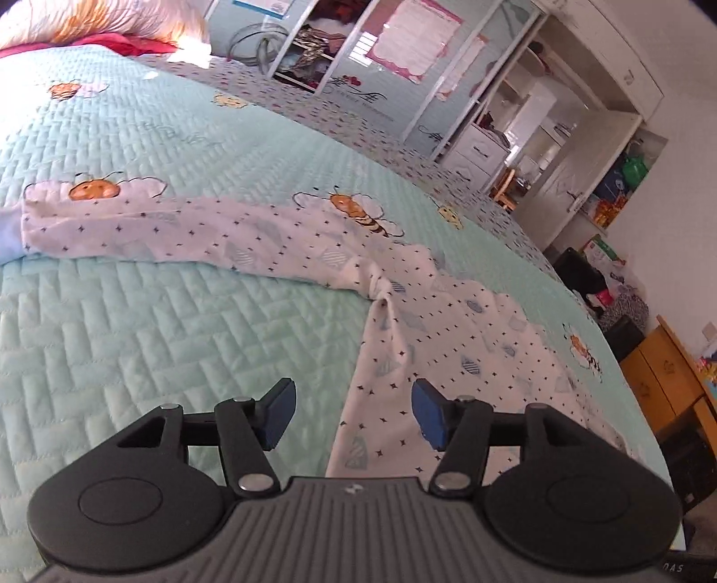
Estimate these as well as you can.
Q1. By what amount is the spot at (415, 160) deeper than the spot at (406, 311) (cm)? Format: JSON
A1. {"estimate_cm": 86.5}

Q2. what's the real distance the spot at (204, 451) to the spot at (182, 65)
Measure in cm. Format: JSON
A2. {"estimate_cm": 115.0}

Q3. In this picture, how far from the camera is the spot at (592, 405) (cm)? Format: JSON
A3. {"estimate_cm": 39.9}

